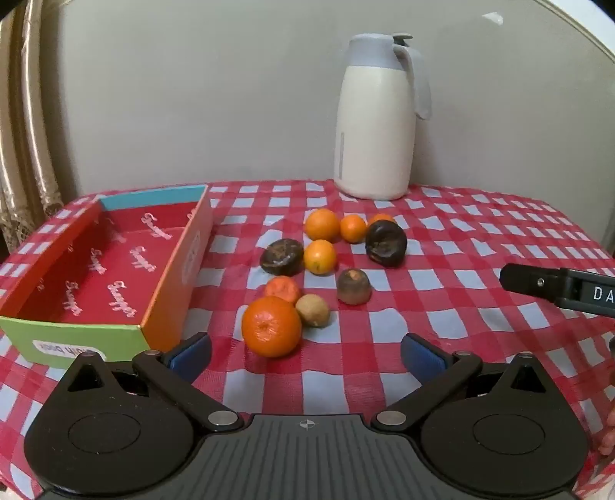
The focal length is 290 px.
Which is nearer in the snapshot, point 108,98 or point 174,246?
point 174,246

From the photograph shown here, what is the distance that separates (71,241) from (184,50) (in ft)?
1.335

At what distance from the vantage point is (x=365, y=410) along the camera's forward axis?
0.162 m

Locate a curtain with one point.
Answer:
(23, 154)

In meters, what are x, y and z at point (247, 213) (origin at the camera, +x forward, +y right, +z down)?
(0.390, -0.083, -0.073)

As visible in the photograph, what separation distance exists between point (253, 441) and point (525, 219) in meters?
0.564

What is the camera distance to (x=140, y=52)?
0.379m

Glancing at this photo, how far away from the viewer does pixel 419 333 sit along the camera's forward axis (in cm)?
21.3

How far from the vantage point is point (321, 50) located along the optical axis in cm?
40.7

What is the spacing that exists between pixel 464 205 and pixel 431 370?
1.398 feet

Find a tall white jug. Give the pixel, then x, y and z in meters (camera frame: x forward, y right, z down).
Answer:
[379, 123], at (0.363, 0.102, -0.202)

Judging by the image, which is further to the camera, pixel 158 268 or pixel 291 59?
pixel 291 59

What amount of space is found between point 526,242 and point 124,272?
0.539 meters

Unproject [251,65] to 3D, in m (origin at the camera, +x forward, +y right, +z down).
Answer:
(0.422, -0.100, -0.364)

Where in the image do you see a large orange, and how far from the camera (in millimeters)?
(271,326), 182 millimeters

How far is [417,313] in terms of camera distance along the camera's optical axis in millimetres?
234

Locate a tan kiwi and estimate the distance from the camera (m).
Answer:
[312, 310], 0.211 m

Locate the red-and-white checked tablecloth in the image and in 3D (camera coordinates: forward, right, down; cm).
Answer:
(442, 308), at (23.8, 12.2, 3.8)

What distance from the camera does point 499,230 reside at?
368 millimetres

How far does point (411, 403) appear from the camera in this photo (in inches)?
2.57

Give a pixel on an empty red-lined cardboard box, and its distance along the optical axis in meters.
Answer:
(104, 269), 0.272 meters

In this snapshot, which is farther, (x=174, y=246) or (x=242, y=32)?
(x=242, y=32)

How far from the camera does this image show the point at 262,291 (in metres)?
0.255
